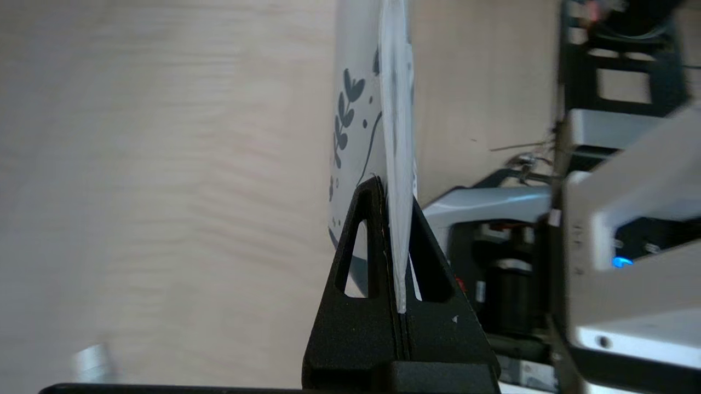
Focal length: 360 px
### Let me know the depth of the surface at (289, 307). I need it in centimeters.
Approximately 21.7cm.

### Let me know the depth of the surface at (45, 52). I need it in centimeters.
Approximately 28.3cm.

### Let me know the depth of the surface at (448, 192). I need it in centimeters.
Approximately 79.4cm.

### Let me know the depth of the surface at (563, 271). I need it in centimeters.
Approximately 39.9cm.

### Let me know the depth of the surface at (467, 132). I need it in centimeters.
Approximately 108.4cm.

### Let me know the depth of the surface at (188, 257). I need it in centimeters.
Approximately 22.6cm.

